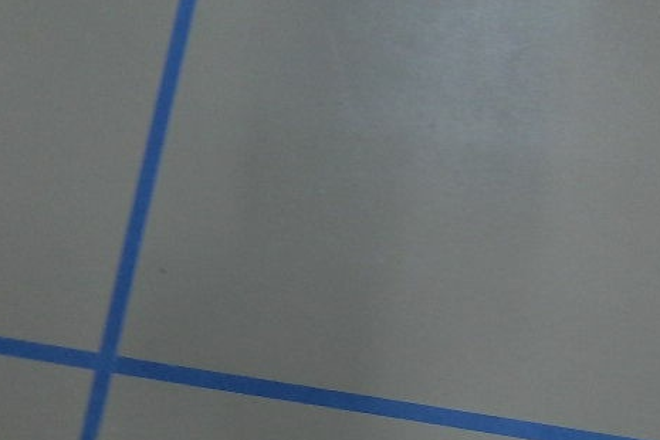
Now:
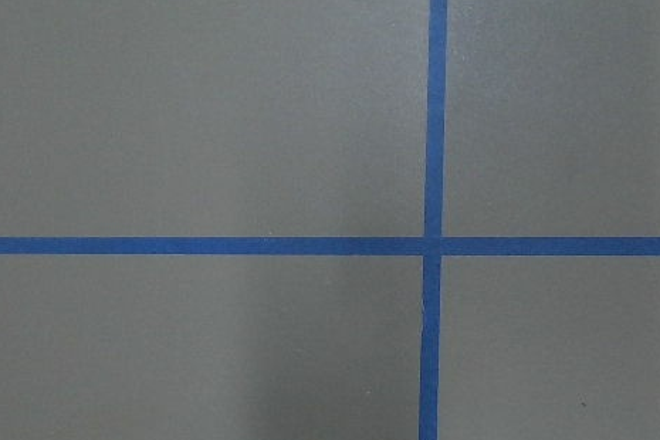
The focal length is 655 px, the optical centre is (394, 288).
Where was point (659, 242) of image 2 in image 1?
out of view
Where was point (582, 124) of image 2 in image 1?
out of view
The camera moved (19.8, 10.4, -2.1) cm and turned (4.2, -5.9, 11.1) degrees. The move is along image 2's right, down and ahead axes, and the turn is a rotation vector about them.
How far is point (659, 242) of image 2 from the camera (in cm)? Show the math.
Same point in image 1: out of view, so can't triangulate
Depth ≈ 34.9 cm
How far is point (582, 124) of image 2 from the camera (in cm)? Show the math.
Same point in image 1: out of view, so can't triangulate
Depth ≈ 35.9 cm
